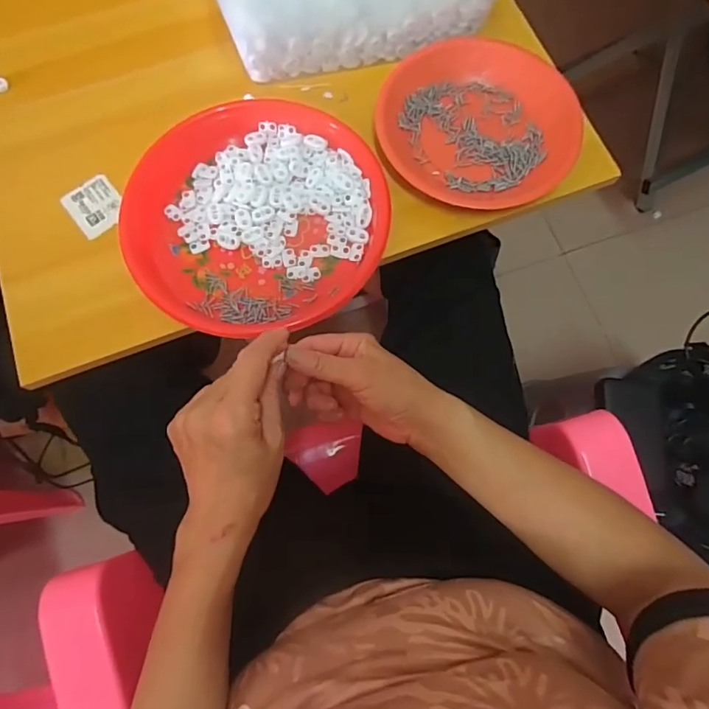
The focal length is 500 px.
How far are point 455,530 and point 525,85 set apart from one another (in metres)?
0.51

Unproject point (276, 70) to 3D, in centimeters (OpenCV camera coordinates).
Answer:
(-7.9, -29.0, 50.6)

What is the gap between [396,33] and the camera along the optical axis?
0.49 metres

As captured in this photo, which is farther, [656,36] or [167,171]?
[656,36]

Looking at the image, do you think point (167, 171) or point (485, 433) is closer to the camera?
point (485, 433)

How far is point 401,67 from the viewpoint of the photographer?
0.49m

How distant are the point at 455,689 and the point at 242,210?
406 mm

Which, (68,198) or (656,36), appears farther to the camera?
(656,36)

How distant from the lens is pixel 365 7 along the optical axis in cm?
49.2

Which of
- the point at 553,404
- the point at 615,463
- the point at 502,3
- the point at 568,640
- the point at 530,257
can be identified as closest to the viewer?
the point at 568,640

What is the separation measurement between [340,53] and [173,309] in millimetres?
307

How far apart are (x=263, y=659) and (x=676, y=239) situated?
111.3cm

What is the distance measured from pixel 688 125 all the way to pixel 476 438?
106.0cm

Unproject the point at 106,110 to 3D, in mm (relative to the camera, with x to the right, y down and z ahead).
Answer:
(-265, -261, 530)

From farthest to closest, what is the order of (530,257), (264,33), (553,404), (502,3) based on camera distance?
(530,257), (553,404), (502,3), (264,33)

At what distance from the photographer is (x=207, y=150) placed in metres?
0.49

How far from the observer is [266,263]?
458 mm

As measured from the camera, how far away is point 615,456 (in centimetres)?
41.2

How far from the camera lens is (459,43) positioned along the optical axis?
0.49m

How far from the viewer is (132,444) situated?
0.51 metres

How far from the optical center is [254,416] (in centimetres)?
31.9

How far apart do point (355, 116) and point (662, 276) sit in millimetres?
861

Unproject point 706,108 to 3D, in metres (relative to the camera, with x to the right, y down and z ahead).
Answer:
(0.713, -0.498, 1.003)
